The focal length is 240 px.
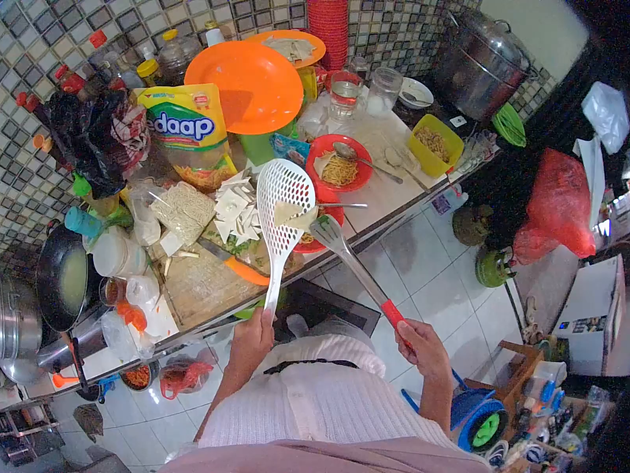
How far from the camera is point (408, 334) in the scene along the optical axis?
0.325 m

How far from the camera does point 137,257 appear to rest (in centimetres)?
43.3

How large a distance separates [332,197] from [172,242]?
0.364m

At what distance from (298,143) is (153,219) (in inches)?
13.79

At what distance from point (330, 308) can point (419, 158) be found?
0.965m

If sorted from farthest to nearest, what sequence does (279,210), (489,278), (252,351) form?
(489,278), (279,210), (252,351)

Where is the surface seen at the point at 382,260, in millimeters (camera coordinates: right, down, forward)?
(425, 145, 1475)

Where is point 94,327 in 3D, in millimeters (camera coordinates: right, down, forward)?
(-641, 272, 453)

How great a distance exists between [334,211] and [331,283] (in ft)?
3.099

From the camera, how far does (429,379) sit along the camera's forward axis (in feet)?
0.963

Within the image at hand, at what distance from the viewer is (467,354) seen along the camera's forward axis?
1358 millimetres

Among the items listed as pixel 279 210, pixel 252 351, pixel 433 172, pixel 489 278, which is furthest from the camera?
pixel 489 278

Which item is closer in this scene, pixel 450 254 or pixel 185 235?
pixel 185 235

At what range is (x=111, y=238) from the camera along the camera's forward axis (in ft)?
1.211

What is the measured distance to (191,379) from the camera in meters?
1.017

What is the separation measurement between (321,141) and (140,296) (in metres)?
0.536

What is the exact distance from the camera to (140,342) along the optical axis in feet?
1.289

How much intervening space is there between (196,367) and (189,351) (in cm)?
15.9

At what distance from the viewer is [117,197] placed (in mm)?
411

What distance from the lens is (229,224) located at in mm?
474

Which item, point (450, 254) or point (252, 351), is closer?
point (252, 351)

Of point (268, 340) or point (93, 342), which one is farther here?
point (93, 342)

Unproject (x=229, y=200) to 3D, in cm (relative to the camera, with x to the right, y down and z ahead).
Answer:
(-16.4, -7.1, 44.7)
